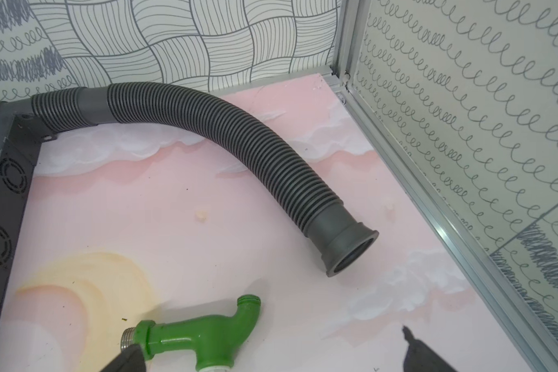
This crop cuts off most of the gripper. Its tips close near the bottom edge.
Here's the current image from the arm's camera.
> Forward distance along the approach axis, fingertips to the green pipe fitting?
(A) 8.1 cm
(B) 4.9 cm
(A)
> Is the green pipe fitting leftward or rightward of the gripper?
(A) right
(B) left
(B)
